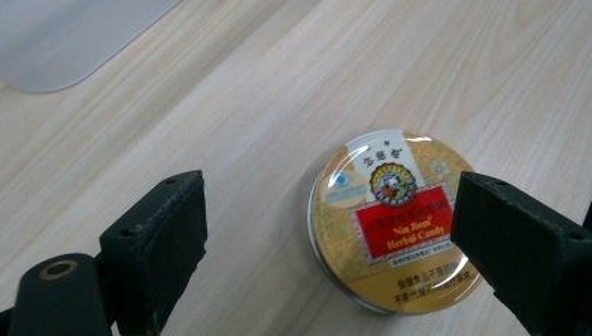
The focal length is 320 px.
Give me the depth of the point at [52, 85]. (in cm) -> 16.1 cm
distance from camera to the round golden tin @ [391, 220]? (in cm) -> 11.9 cm
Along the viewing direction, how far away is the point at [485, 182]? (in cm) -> 8.4 cm
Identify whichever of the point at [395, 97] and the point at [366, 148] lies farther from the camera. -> the point at [395, 97]
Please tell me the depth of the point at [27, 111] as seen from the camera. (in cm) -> 15.6 cm
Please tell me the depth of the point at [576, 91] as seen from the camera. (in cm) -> 17.2 cm
